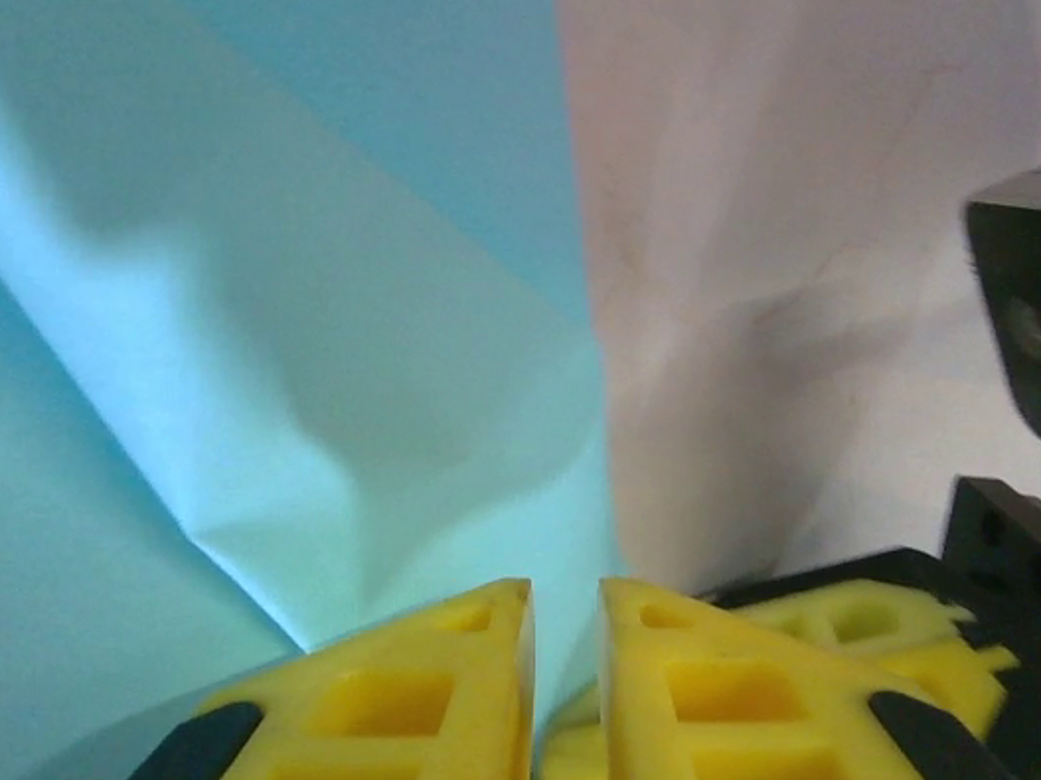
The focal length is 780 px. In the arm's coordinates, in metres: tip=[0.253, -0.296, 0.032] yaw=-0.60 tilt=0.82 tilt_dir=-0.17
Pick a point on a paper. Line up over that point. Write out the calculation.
Paper: at (315, 251)
Going straight down, the gripper lands at: (488, 579)
Error right in the picture ≈ -0.022 m
Error up in the picture ≈ 0.044 m
Picture right, in the arm's axes = (cos(yaw), sin(yaw)) = (cos(-0.60), sin(-0.60)) = (0.825, -0.565)
Picture up, in the arm's axes = (-sin(yaw), cos(yaw)) = (0.565, 0.825)
Move = error right · picture right + error up · picture up = -0.022 · (0.825, -0.565) + 0.044 · (0.565, 0.825) = (0.007, 0.049) m
New position = tip + move = (0.253, -0.296) + (0.007, 0.049) = (0.260, -0.247) m
Length of the move = √(0.007² + 0.049²) = 0.049 m
Lined up before moving (within 0.02 m)? 0.049 ≥ 0.02, so no
